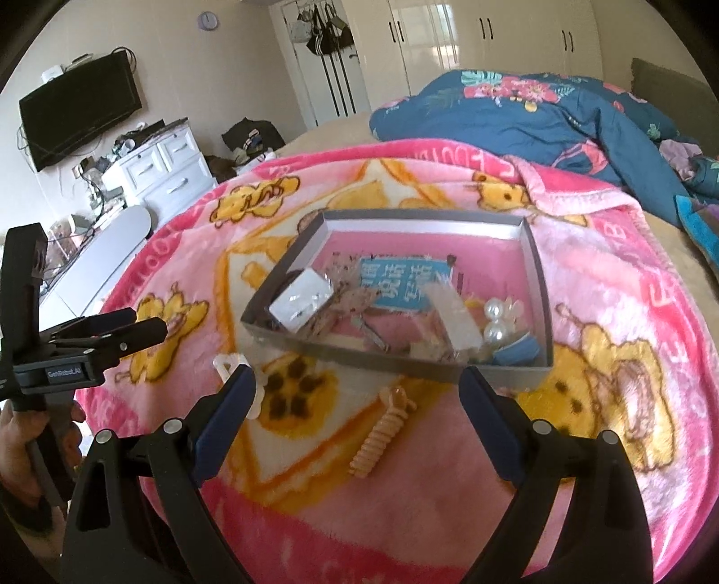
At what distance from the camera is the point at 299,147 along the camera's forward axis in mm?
1004

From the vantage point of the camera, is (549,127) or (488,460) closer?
(488,460)

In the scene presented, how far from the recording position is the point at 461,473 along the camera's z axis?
0.537 ft

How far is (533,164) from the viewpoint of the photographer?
39.7 centimetres

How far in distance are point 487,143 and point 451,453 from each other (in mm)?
523

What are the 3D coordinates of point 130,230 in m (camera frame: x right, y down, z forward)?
(-1.043, -0.301, 0.926)

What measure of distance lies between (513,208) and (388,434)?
0.380 metres

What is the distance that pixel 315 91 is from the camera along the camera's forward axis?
2.620 metres

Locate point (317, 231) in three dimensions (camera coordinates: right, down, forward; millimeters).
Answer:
(-61, -96, 406)

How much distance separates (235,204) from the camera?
577mm

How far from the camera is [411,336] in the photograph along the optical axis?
0.862 feet

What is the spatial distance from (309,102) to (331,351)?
3.505 metres

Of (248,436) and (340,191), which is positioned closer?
(248,436)

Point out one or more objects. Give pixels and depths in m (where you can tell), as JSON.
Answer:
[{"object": "peach spiral hair clip", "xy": [382, 436], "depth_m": 0.190}, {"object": "white dresser", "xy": [157, 171], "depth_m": 1.054}, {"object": "grey box lid", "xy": [390, 360], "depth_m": 0.221}, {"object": "blue packet", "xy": [405, 283], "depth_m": 0.313}, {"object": "wall TV", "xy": [81, 117]}]

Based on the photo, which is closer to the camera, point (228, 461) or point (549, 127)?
point (228, 461)

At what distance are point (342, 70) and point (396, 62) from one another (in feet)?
2.995

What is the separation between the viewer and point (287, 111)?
2.579 metres

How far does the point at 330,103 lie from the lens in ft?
8.921
